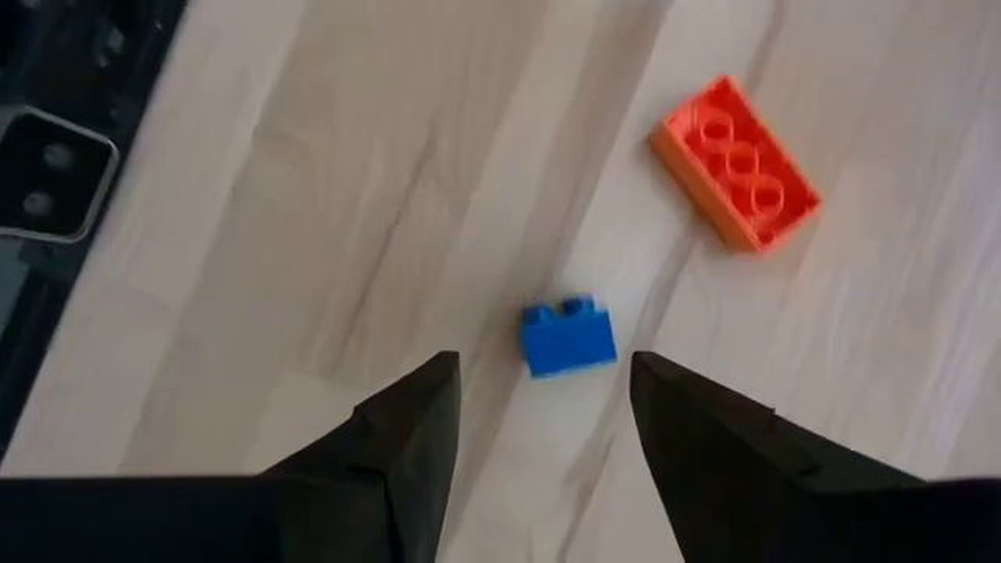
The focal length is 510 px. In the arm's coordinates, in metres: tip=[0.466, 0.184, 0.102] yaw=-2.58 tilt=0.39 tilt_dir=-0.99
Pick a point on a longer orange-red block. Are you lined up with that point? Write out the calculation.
Longer orange-red block: pixel (745, 185)
Where the gripper would land: (536, 342)
Gap right in the picture ≈ 0.081 m
Gap up in the picture ≈ 0.060 m
Picture right, in the arm's axes = (cos(yaw), sin(yaw)) = (cos(-2.58), sin(-2.58)) = (-0.846, -0.533)
Picture up, in the arm's axes = (-sin(yaw), cos(yaw)) = (0.533, -0.846)
Move = gap right × picture right + gap up × picture up = 0.081 × (-0.846, -0.533) + 0.060 × (0.533, -0.846) = (-0.037, -0.094) m
New position = tip + move = (0.466, 0.184) + (-0.037, -0.094) = (0.429, 0.090) m
Length of the move = √((-0.037)² + (-0.094)²) = 0.101 m
Lined up (within 0.02 m)? 0.101 ≥ 0.02, so no
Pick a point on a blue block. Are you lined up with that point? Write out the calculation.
Blue block: pixel (568, 341)
Where the gripper would land: (536, 342)
Gap right in the picture ≈ 0.011 m
Gap up in the picture ≈ 0.001 m
Picture right, in the arm's axes = (cos(yaw), sin(yaw)) = (cos(-2.58), sin(-2.58)) = (-0.846, -0.533)
Picture up, in the arm's axes = (-sin(yaw), cos(yaw)) = (0.533, -0.846)
Move = gap right × picture right + gap up × picture up = 0.011 × (-0.846, -0.533) + 0.001 × (0.533, -0.846) = (-0.009, -0.007) m
New position = tip + move = (0.466, 0.184) + (-0.009, -0.007) = (0.457, 0.177) m
Length of the move = √((-0.009)² + (-0.007)²) = 0.011 m
Lined up (within 0.02 m)? 0.011 < 0.02, so yes
